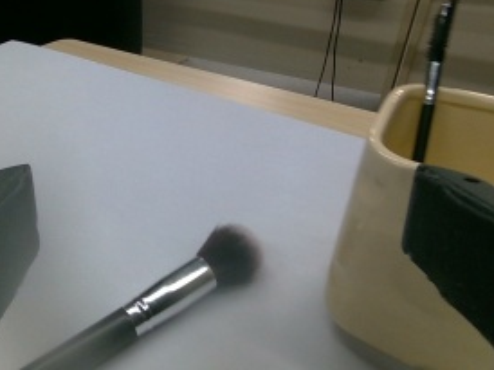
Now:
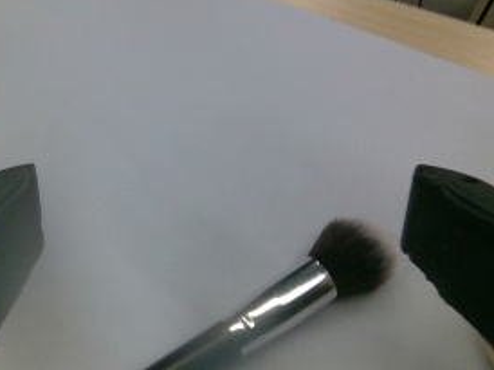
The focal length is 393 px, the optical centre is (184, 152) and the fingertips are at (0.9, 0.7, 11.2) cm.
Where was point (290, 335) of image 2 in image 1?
[180, 317]
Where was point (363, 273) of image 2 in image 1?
[239, 267]
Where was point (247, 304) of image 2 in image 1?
[145, 291]
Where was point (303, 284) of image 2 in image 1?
[188, 275]
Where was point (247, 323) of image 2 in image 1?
[142, 307]
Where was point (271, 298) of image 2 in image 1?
[162, 287]
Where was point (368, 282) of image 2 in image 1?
[244, 275]
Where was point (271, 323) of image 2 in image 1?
[161, 307]
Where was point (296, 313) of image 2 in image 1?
[181, 298]
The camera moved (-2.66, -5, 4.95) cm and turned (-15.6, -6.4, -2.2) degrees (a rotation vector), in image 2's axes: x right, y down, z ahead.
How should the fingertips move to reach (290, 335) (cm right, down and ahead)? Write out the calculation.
In image 1: (180, 317)
Lens distortion: small
Without the rotation = (180, 317) rotated by (15.6, 6.4, 2.2) degrees = (219, 202)
Parallax in y = 202 - 335 = -133 px
Pixels from centre = 202 - 152 = 50 px
Depth = (focal length · move down - pixels from centre · move ahead) / parallax = (393 · (-5) - 50 · 4.95) / (-133) = (-1965 - 247.5) / (-133) = -2212.5 / (-133) = 16.6 cm
Right of the camera = (x - centre x) · depth / focal length = (290 - 184) · 16.6 / 393 = 4.5 cm
Down from the camera = (y - centre y) · depth / focal length = (335 - 152) · 16.6 / 393 = 7.7 cm
From the fingertips = (right, down, depth) - fingertips = (4.5, 7.7, 16.6) - (0.9, 0.7, 11.2) = (3.6, 7.0, 5.4) cm
Between the fingers? no
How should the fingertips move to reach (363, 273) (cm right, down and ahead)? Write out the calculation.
In image 1: (239, 267)
Lens distortion: small
Without the rotation = (239, 267) rotated by (15.6, 6.4, 2.2) degrees = (279, 161)
Parallax in y = 161 - 273 = -112 px
Pixels from centre = 161 - 152 = 9 px
Depth = (focal length · move down - pixels from centre · move ahead) / parallax = (393 · (-5) - 9 · 4.95) / (-112) = (-1965 - 44.55) / (-112) = -2009.55 / (-112) = 17.9 cm
Right of the camera = (x - centre x) · depth / focal length = (363 - 184) · 17.9 / 393 = 8.2 cm
Down from the camera = (y - centre y) · depth / focal length = (273 - 152) · 17.9 / 393 = 5.5 cm
From the fingertips = (right, down, depth) - fingertips = (8.2, 5.5, 17.9) - (0.9, 0.7, 11.2) = (7.3, 4.8, 6.7) cm
Between the fingers? no
